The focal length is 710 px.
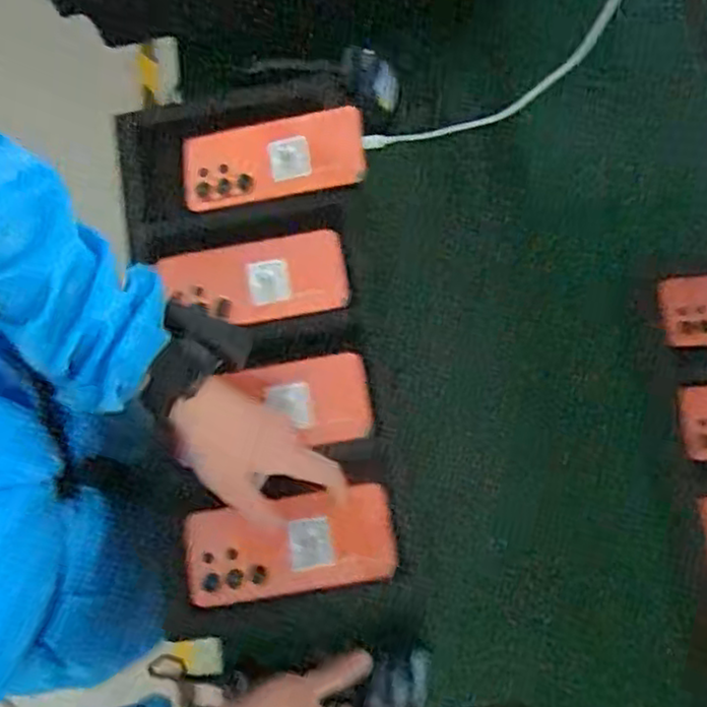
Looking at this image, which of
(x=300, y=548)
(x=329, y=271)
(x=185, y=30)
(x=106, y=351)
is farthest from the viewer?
(x=185, y=30)

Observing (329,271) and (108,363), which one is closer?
(108,363)

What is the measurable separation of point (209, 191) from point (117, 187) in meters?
0.088

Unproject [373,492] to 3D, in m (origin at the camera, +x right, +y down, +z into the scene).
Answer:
(0.017, 0.117, 0.605)

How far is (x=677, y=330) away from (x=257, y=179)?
47.6cm

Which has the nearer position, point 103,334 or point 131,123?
point 103,334

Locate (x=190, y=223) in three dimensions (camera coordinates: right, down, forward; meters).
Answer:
(-0.157, -0.125, 0.688)

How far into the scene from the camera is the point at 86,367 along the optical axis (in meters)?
0.451

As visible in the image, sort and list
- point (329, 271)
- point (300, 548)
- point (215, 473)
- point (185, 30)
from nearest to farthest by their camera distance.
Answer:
1. point (215, 473)
2. point (300, 548)
3. point (329, 271)
4. point (185, 30)

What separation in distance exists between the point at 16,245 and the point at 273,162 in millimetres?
294

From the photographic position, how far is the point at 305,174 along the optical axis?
26.57 inches

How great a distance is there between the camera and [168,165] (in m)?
0.692

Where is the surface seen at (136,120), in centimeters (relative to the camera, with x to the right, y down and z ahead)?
(-20.9, -22.5, 68.9)

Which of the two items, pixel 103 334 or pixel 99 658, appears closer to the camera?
pixel 103 334

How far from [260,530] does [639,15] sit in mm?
494

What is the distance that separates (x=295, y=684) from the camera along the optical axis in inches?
23.54

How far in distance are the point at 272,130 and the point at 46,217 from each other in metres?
0.283

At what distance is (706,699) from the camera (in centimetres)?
69.4

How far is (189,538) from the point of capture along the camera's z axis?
611 mm

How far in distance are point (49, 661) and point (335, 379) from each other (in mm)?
328

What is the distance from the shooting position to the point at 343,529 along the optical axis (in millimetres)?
596

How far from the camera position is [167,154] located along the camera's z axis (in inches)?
27.29

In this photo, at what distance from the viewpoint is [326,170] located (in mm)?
672
